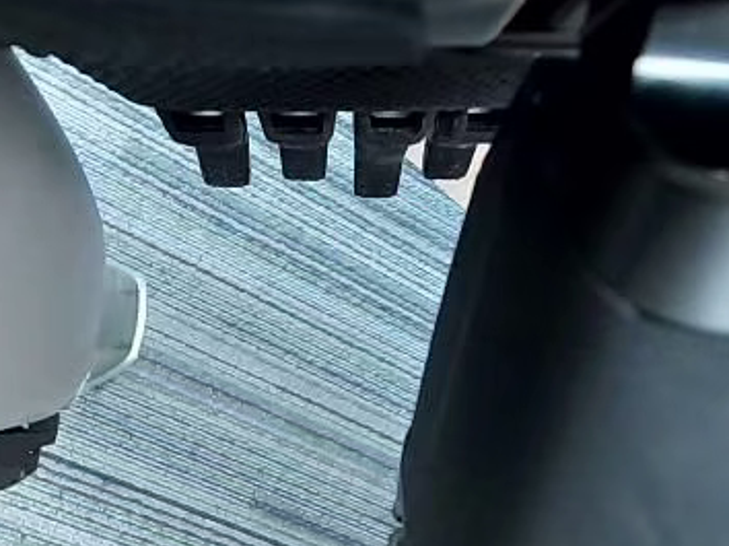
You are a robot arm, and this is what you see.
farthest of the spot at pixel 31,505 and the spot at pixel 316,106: the spot at pixel 31,505
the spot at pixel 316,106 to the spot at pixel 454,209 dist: 22.3 in
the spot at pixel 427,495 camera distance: 2.8 in
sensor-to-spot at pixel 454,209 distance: 25.4 in
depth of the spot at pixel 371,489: 22.0 in
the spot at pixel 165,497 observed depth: 19.1 in
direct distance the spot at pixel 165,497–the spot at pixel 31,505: 3.8 in
